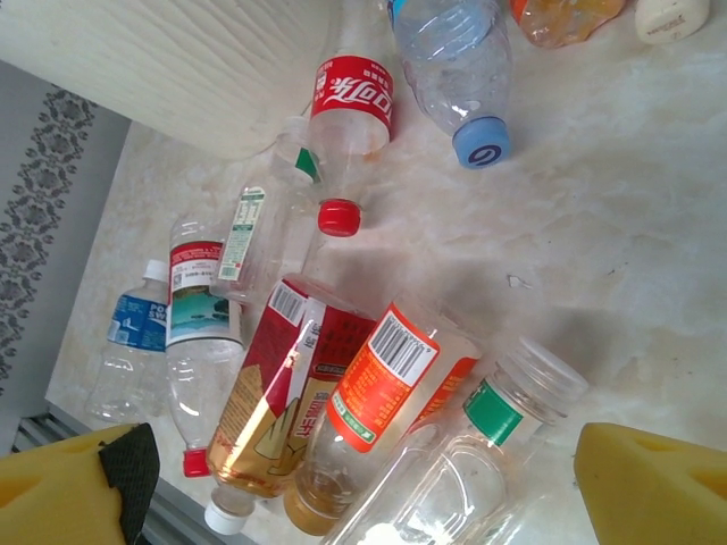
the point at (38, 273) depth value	687 millimetres
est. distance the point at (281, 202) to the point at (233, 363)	143 millimetres
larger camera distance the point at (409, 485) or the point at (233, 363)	The point at (233, 363)
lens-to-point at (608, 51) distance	267 millimetres
